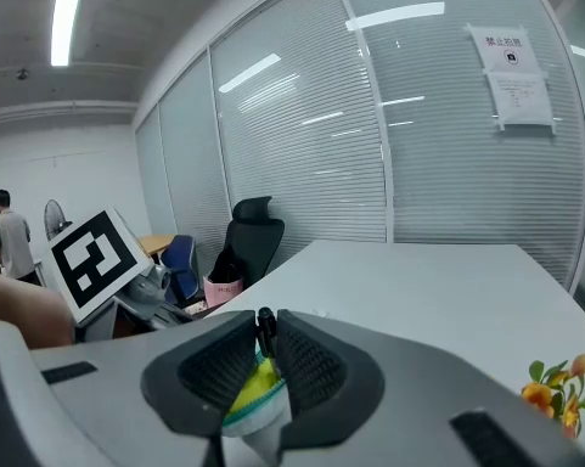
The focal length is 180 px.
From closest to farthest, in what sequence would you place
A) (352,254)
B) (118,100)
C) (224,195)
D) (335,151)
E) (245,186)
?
(352,254) → (335,151) → (245,186) → (224,195) → (118,100)

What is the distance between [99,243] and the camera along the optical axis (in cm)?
8.3

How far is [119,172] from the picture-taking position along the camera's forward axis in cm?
204.5

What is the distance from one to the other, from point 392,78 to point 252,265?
117.0cm

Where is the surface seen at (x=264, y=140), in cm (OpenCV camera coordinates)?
(-16.5, -58.2, 105.6)

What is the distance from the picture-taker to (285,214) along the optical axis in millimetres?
1131

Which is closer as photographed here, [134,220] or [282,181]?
[282,181]

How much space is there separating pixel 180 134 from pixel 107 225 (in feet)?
6.471

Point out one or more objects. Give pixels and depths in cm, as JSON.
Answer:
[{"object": "pen", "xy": [265, 331], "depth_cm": 10.7}]

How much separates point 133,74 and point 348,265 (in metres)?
3.690

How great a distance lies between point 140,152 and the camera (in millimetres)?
2120

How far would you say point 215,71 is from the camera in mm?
1067

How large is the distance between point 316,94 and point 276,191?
23.67 inches

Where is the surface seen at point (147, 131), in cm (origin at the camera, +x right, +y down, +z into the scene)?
(-196.9, -140.5, 185.0)

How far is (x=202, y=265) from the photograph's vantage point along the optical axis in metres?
1.882

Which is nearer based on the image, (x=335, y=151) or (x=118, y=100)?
(x=335, y=151)

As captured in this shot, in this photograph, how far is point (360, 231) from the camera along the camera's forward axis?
3.057ft

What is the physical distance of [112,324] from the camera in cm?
7.6
